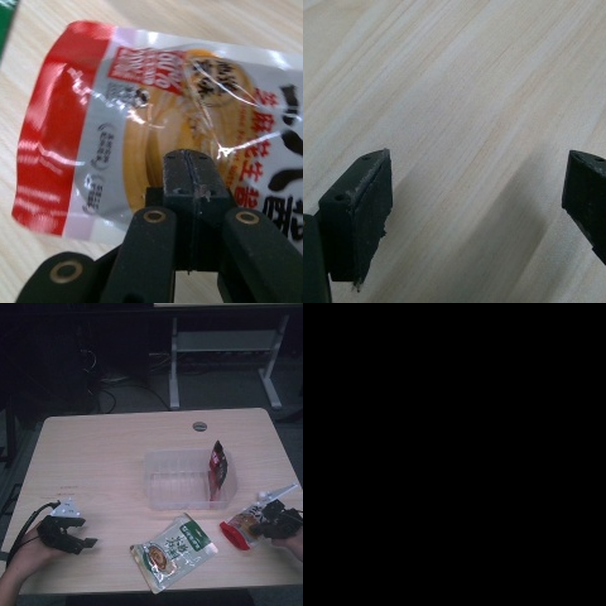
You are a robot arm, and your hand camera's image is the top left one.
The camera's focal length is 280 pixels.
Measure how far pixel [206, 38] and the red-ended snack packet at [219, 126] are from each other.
Close to 5.4cm.

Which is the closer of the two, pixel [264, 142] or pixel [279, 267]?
Pixel [279, 267] is nearer.

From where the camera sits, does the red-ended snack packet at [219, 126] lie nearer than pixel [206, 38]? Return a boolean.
True

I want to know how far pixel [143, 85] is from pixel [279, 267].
Best guess: 6.8cm.

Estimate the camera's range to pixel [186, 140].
Approximately 9.5cm.

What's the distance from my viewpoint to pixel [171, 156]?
That's 9.2cm.

